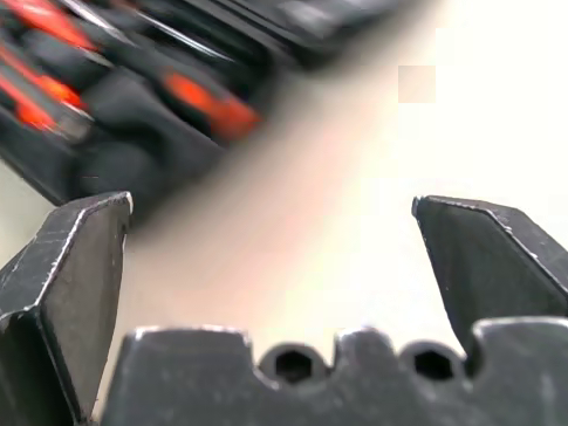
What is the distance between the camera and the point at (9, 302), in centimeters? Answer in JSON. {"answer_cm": 5.6}
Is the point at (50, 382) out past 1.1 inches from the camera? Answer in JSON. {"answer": true}
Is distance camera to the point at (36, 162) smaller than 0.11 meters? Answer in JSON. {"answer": false}
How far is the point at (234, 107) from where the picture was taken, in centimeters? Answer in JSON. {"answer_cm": 23.9}
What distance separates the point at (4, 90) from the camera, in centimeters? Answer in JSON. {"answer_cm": 24.5}
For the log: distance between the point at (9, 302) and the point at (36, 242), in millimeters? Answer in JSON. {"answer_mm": 12}
